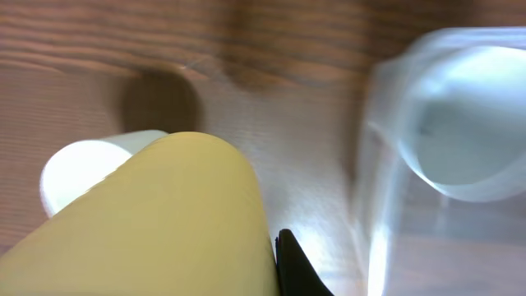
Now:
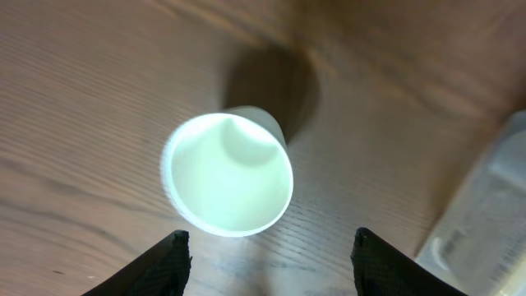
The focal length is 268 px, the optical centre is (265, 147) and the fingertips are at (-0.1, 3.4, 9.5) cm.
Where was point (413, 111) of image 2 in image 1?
[289, 91]
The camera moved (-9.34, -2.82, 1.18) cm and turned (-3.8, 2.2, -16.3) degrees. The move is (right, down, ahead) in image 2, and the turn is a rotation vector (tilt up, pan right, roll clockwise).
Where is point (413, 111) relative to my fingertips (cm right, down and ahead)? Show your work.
Same point in image 1: (289, 91)
Lens distortion: small
Without the rotation = (289, 91) rotated by (3.8, -2.2, 16.3) degrees = (297, 80)
Disparity in x = 297 - 413 = -116 px
Pixels from centre = 297 - 265 = 32 px
Depth = (focal length * move right - pixels from centre * move ahead) / disparity = (268 * (-9.34) - 32 * 1.18) / (-116) = (-2503.12 - 37.76) / (-116) = -2540.88 / (-116) = 21.9 cm
Right of the camera = (x - centre x) * depth / focal length = (413 - 265) * 21.9 / 268 = 12.1 cm
Down from the camera = (y - centre y) * depth / focal length = (111 - 147) * 21.9 / 268 = -2.9 cm
From the fingertips = (right, down, depth) - fingertips = (12.1, -2.9, 21.9) - (-0.1, 3.4, 9.5) = (12.2, -6.3, 12.4) cm
Between the fingers? no
